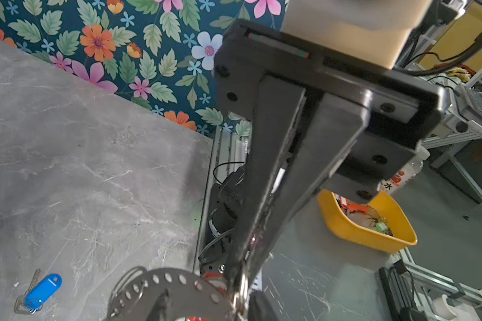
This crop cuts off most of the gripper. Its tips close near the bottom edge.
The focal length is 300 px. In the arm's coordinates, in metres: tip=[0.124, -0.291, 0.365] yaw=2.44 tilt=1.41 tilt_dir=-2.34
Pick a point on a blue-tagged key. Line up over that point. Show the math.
Blue-tagged key: pixel (42, 291)
Spot straight below the gripper: (208, 314)
Offset right in the picture ≈ -0.093 m
Offset up in the picture ≈ 0.156 m
Picture right, in the arm's axes = (cos(yaw), sin(yaw)) = (cos(2.44), sin(2.44)) = (-0.764, 0.645)
Picture up, in the arm's axes = (-sin(yaw), cos(yaw)) = (-0.645, -0.764)
Move = offset right * picture right + offset up * picture up = -0.093 * (-0.764, 0.645) + 0.156 * (-0.645, -0.764) = (-0.030, -0.179) m
Target = tip + move = (0.124, -0.291) + (-0.030, -0.179) = (0.094, -0.470) m
Distance to move = sqrt((-0.030)^2 + (-0.179)^2) = 0.181 m
Lined up already (within 0.02 m)? 0.181 >= 0.02, so no
